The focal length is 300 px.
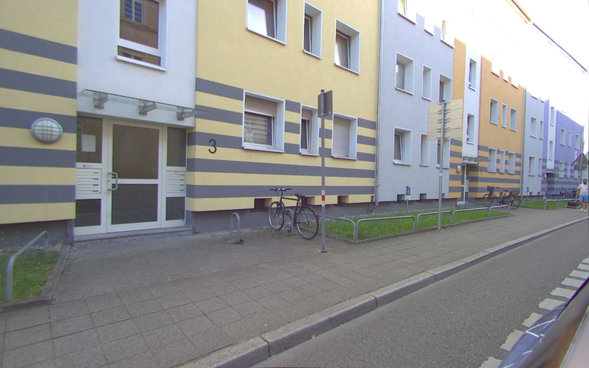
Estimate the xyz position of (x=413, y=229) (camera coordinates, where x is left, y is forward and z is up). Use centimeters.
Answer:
(-316, 782, -121)

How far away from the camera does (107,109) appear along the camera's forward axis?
18.0 ft

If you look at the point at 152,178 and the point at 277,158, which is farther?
the point at 277,158

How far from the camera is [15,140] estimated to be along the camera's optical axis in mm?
4638

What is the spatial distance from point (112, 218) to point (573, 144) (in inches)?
1423

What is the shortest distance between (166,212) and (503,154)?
808 inches

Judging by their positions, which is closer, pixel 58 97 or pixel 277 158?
pixel 58 97

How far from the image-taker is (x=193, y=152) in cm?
661

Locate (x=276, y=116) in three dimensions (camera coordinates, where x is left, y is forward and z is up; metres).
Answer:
(0.38, 8.32, 1.67)

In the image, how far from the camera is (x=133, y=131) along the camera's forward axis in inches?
290

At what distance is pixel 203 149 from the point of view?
6.63 metres

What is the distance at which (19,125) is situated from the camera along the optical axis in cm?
464

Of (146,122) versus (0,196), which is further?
(146,122)

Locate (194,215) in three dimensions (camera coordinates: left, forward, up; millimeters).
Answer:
(2110, 6669, -743)

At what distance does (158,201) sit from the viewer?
634 cm

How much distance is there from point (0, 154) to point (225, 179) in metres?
3.76

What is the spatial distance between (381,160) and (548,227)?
5591mm

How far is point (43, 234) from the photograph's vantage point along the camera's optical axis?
164 inches

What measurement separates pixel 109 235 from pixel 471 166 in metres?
17.6

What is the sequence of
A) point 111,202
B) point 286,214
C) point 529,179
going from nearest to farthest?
point 111,202, point 286,214, point 529,179

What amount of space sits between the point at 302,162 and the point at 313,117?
150 centimetres

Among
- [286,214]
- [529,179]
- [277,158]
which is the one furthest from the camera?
[529,179]

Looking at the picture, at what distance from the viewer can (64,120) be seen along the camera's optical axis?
16.4 ft
